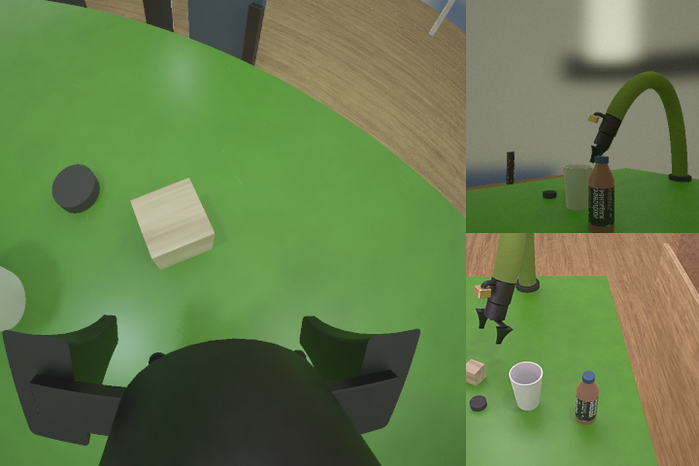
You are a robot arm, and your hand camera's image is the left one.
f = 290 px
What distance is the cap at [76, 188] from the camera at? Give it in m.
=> 0.222
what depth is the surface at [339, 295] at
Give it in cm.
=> 23.6
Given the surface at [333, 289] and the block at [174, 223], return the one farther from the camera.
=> surface at [333, 289]
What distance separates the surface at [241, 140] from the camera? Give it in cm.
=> 26.9
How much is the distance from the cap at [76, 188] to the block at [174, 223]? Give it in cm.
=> 10.4
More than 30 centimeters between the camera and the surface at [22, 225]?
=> No.
